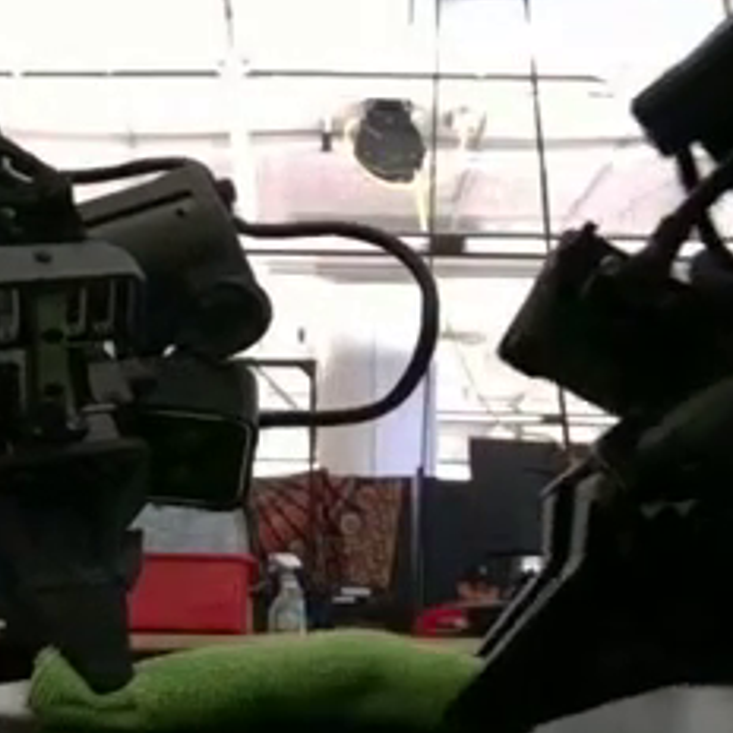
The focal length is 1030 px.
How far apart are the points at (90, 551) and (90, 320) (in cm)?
7.1
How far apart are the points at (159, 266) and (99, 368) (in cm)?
6.3
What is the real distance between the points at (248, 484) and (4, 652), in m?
0.120
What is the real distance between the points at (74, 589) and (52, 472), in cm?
3.9
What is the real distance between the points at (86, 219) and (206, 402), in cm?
11.1
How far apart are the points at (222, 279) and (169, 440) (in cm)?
7.7
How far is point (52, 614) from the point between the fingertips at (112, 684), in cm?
2.7
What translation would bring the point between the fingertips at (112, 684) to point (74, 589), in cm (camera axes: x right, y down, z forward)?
-1.2, -2.7, 0.8
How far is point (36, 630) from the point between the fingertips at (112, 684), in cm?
3.3
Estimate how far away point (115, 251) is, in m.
0.292
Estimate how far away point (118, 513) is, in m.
0.325
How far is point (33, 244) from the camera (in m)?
0.289
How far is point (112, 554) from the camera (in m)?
0.314
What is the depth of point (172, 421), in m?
0.365
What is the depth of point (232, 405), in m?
0.360
